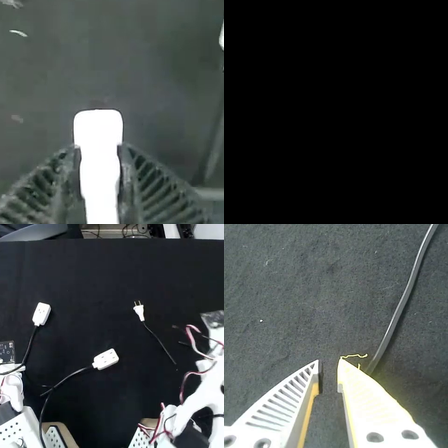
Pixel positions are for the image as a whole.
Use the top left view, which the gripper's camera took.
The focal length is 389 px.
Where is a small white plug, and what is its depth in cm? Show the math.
Pixel: (97, 142)
Opposite edges: (80, 177), (119, 177)
Size in pixels = 119 - 80 = 39 px
Real size ≈ 1.2 cm
Distance = focal length * real size / size in pixels = 389 * 1.2 / 39 = 12.0 cm
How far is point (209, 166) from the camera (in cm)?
19.4
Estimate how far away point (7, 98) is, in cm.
17.0
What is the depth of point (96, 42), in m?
0.164
